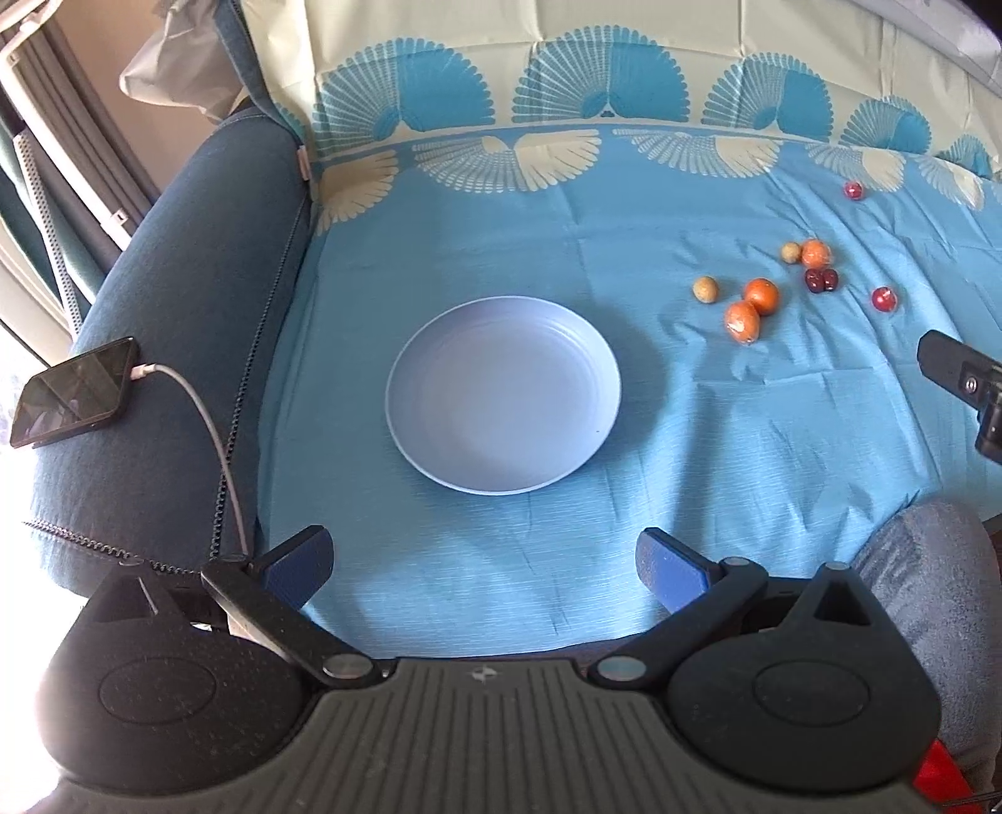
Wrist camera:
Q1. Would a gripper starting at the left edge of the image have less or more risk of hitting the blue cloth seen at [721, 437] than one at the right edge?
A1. Less

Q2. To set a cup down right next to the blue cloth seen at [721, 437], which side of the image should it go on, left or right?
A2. Right

